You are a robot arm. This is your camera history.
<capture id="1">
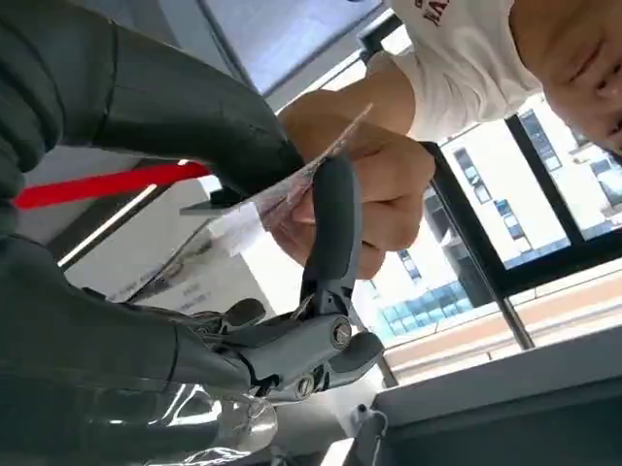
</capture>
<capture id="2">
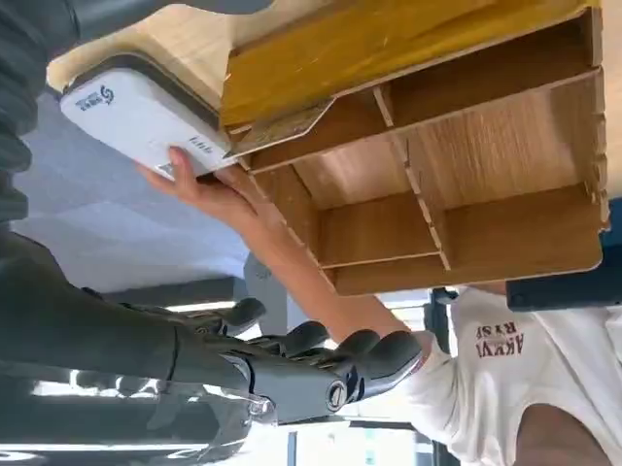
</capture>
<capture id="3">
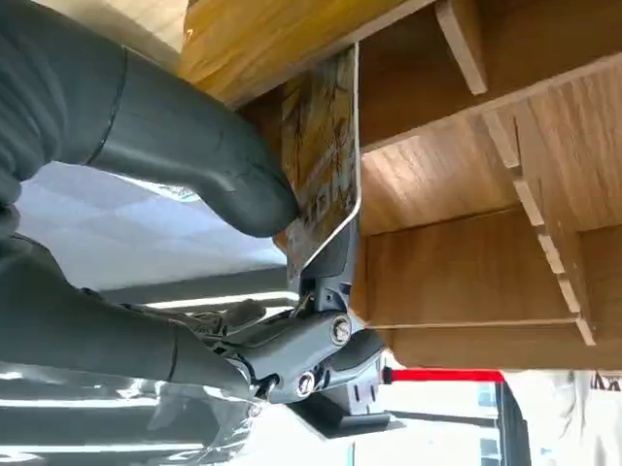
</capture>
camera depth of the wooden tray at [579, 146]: 0.17m
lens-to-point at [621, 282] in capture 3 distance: 0.19m
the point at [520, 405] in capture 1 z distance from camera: 3.08m
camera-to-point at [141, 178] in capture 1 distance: 1.08m
